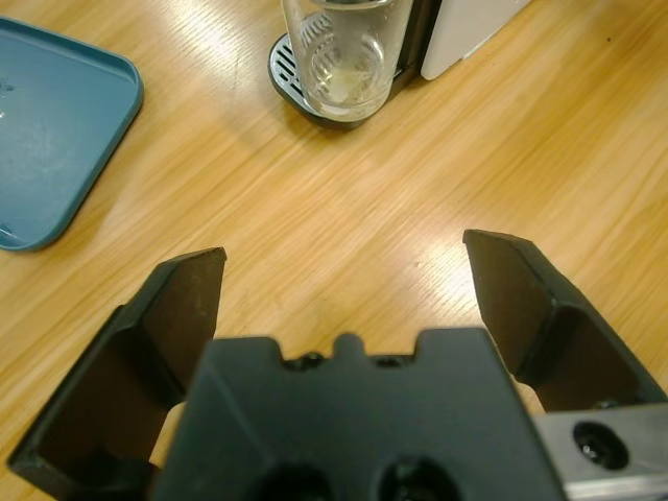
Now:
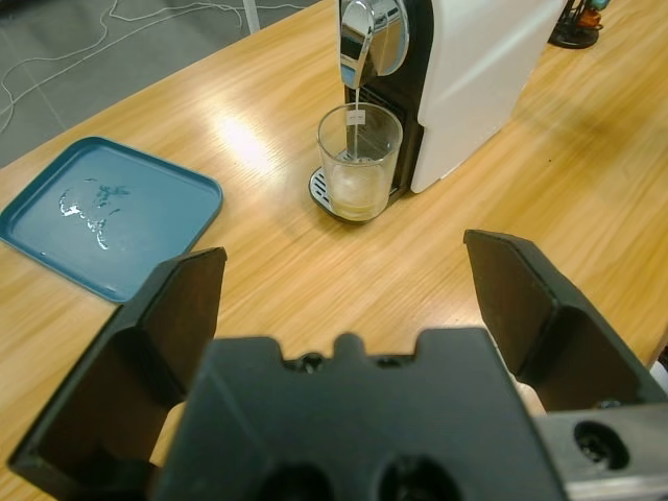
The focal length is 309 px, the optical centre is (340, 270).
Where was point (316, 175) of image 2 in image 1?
[279, 48]
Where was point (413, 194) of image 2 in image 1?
[424, 82]
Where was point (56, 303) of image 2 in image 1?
out of view
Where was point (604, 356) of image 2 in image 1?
on the gripper
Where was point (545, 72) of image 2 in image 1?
out of view
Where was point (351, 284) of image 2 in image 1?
[335, 218]
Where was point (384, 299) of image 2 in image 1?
[380, 238]
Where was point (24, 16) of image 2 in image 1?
out of view
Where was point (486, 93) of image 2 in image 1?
out of view
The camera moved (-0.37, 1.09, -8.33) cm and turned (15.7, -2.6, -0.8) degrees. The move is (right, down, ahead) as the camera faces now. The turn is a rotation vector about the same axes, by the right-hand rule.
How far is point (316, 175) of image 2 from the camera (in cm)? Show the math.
Match in image 1: (279, 48)
Lens distortion: small
Corrected for the turn = (279, 48) rotated by (-15.7, 2.6, 0.8) degrees = (303, 158)
Parallax in y = 158 - 175 = -17 px
Pixels from centre = 158 - 270 = -112 px
Depth = (focal length · move down - pixels from centre · move ahead) / parallax = (309 · 1.09 - (-112) · (-8.33)) / (-17) = (336.81 - 932.96) / (-17) = -596.15 / (-17) = 35.1 cm
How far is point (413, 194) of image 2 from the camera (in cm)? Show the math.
Match in image 1: (424, 82)
Lens distortion: small
Corrected for the turn = (424, 82) rotated by (-15.7, 2.6, 0.8) degrees = (431, 183)
Parallax in x = 431 - 413 = 18 px
Pixels from centre = 431 - 340 = 91 px
Depth = (focal length · move right - pixels from centre · move ahead) / parallax = (309 · (-0.37) - 91 · (-8.33)) / 18 = (-114.33 - (-758.03)) / 18 = 643.7 / 18 = 35.8 cm
